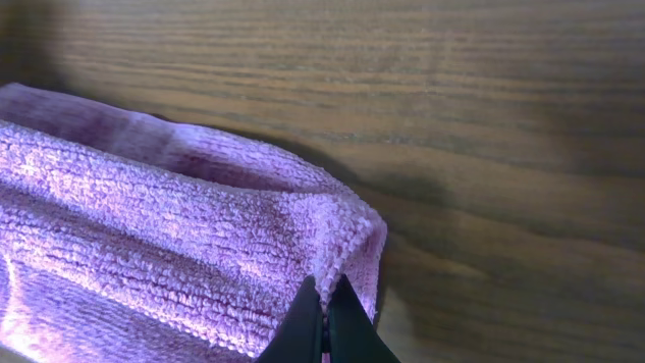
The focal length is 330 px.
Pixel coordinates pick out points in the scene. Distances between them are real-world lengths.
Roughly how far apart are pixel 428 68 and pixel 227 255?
0.12 meters

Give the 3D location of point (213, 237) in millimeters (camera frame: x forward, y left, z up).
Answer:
(137, 45, -23)

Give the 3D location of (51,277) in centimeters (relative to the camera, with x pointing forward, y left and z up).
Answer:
(15.0, 12.5, -4.4)

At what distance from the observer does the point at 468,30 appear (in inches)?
6.28

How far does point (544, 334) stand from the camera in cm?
11.6

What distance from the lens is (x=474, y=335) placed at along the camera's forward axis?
4.77 inches

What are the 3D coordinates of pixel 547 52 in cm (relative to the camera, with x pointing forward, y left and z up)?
(14.6, -10.0, 5.8)

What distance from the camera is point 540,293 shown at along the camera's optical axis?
0.12m

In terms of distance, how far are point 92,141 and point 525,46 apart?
0.23m

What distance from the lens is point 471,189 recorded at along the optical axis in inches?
5.39

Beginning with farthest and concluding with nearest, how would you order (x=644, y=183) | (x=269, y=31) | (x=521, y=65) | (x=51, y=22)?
(x=51, y=22), (x=269, y=31), (x=521, y=65), (x=644, y=183)

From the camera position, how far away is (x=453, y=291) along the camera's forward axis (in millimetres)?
127

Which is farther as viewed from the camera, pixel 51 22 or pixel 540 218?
pixel 51 22

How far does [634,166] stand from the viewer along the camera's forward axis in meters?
0.12

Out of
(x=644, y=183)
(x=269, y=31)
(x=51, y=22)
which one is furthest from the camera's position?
(x=51, y=22)

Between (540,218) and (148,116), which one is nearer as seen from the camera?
(540,218)

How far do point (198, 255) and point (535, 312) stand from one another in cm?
13.2

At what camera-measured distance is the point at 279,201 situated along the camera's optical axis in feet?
0.45

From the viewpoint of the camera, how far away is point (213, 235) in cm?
13.7

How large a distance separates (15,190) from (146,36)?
0.12 meters

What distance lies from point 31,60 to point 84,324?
0.21 meters

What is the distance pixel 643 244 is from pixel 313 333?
12.7 cm

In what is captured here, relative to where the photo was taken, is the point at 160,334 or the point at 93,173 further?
the point at 93,173
